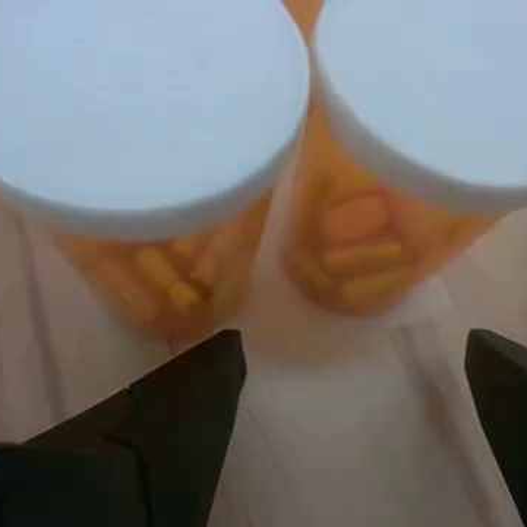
gripper stays still: does the white cap at (120, 104) need to go right to line up with it? Return JSON. -> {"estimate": true}
To bring the orange pill bottle at (461, 103) to the white cap at (120, 104), is the motion to the right or to the left in the image? Return JSON. -> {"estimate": "left"}
Should the gripper go down or up in the frame to narrow its gap to the orange pill bottle at (461, 103)? Return JSON. -> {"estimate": "up"}
